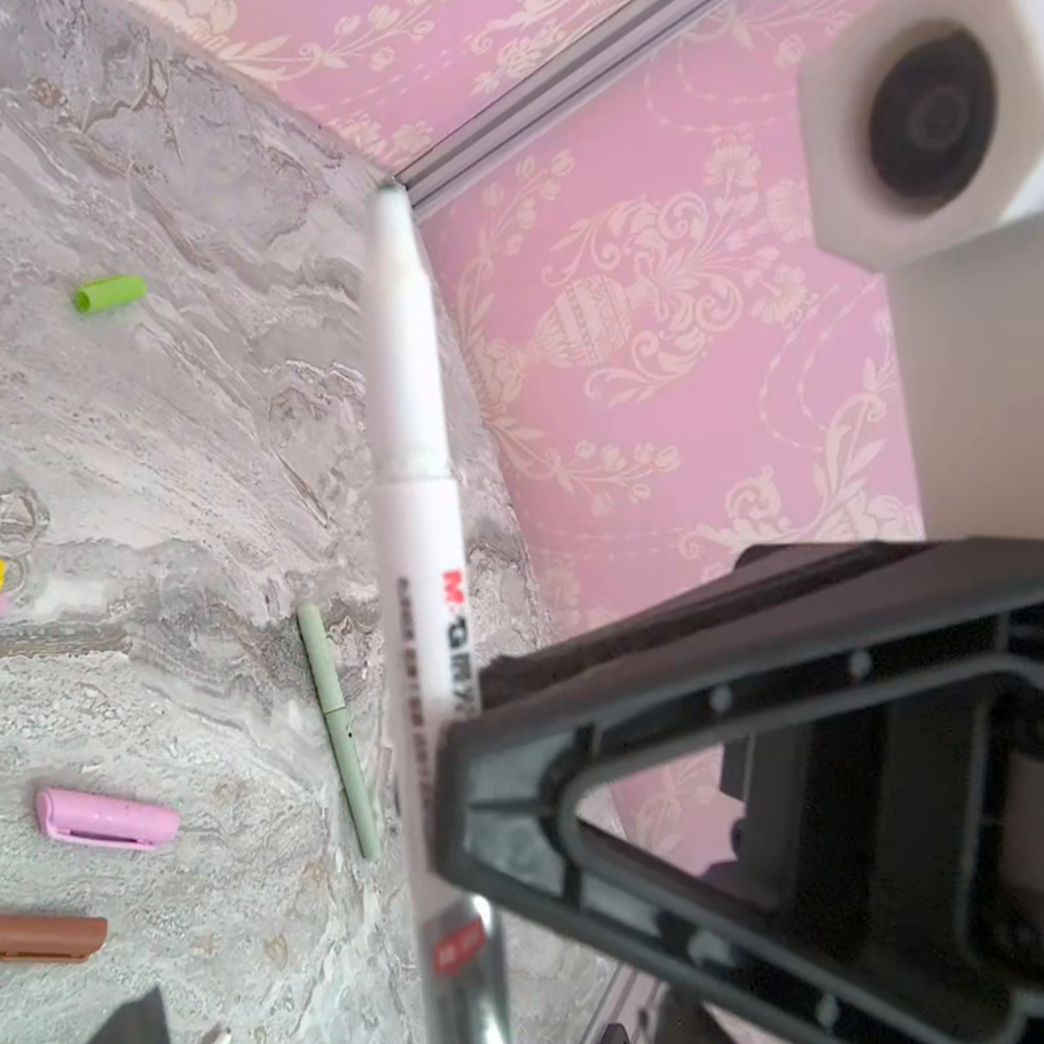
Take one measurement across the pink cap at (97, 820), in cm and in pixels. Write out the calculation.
Real span ≈ 5.6 cm
Endpoints: (37, 810), (175, 835)
Span in pixels = √((175 − 37)² + (835 − 810)²) = 140 px
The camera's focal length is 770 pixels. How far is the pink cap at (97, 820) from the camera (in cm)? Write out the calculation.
Depth = focal length × real span ÷ span in pixels = 770 × 5.6 ÷ 140 = 30.8 cm
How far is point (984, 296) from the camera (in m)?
0.109
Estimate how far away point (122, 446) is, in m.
0.377
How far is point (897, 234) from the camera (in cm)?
11.4
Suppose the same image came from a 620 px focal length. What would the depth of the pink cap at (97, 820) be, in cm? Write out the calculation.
Depth = focal length × real span ÷ span in pixels = 620 × 5.6 ÷ 140 = 24.8 cm
